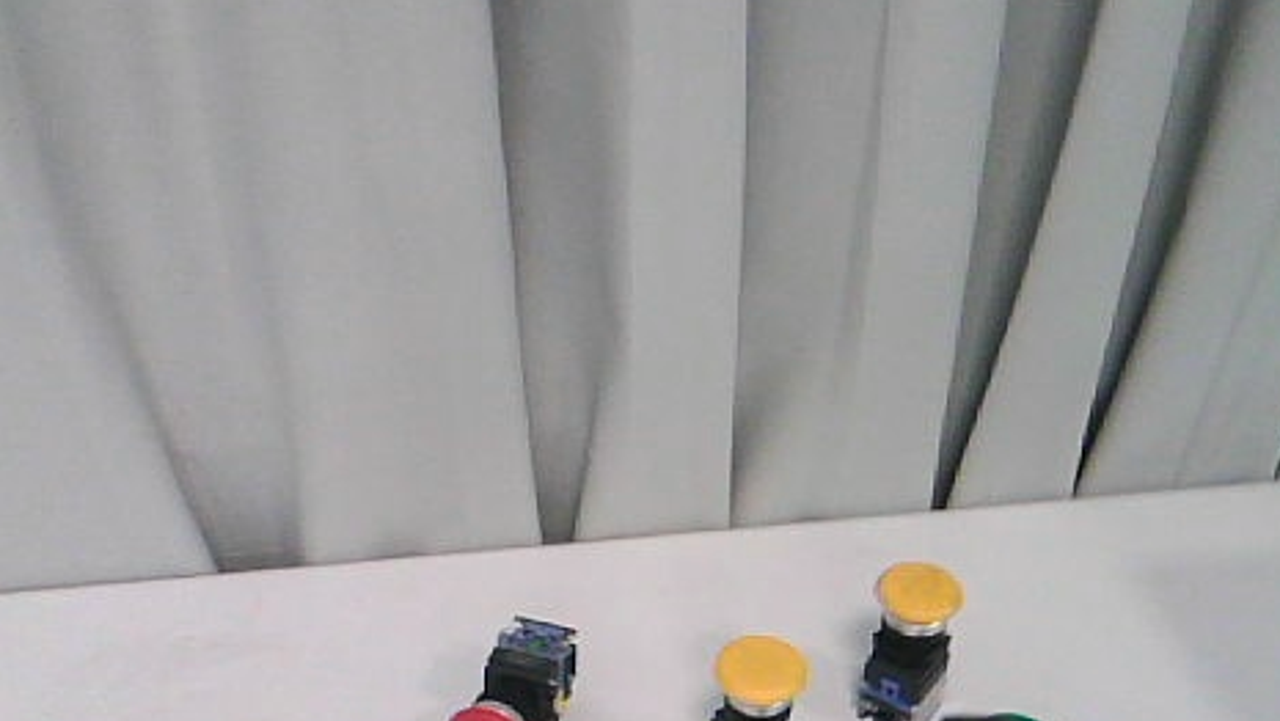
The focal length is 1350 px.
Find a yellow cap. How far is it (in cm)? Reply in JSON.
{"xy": [761, 672], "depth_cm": 55.7}
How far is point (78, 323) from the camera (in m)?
0.603
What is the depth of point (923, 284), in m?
0.669
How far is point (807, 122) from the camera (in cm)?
62.1
